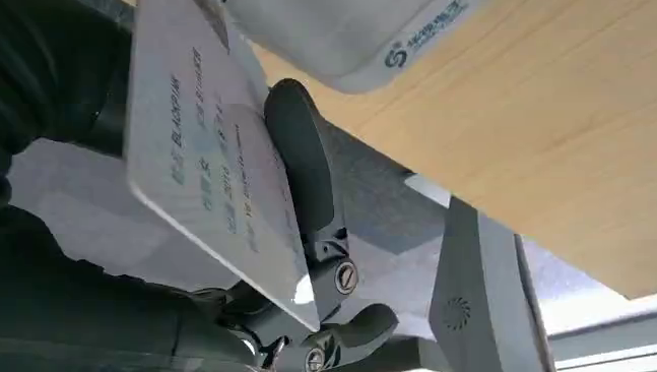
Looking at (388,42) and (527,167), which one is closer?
(388,42)

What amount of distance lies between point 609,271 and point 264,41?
15.86 inches

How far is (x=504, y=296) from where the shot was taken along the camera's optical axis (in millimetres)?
1253

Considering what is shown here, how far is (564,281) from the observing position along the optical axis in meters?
2.416

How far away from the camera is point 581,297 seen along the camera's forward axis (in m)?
2.625

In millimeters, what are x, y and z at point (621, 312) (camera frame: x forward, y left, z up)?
(2857, -1914, -827)

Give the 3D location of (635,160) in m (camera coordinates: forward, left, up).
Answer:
(0.279, -0.192, 0.016)

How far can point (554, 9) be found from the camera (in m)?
0.194

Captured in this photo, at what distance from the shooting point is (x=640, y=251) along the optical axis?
38.2 centimetres

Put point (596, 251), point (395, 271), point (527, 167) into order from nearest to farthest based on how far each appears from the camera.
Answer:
point (527, 167), point (596, 251), point (395, 271)

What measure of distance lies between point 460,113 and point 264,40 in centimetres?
12.3

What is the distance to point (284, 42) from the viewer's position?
17.1 centimetres

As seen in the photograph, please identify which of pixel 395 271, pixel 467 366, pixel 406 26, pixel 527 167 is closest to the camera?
pixel 406 26

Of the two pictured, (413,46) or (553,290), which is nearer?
(413,46)

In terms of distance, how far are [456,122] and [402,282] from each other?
230.7 centimetres

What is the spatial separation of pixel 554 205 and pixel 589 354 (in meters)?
3.537

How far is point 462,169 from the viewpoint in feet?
0.934

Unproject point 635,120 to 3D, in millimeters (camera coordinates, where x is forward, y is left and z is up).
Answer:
(250, -172, 37)

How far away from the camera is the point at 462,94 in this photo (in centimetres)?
23.3

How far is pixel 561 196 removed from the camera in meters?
0.310

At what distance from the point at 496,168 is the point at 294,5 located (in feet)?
0.593

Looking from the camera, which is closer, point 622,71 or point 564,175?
point 622,71

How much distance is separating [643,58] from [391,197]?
1.538 m
